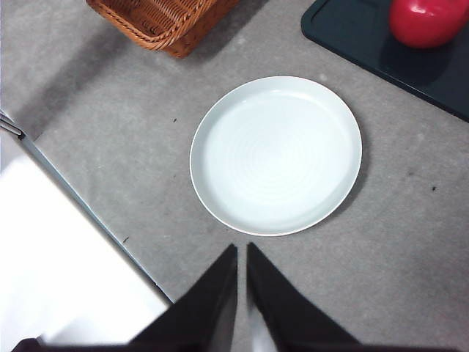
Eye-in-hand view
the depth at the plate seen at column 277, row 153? 14 inches
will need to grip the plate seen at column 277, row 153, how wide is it 7 inches
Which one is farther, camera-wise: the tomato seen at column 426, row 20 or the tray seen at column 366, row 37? the tray
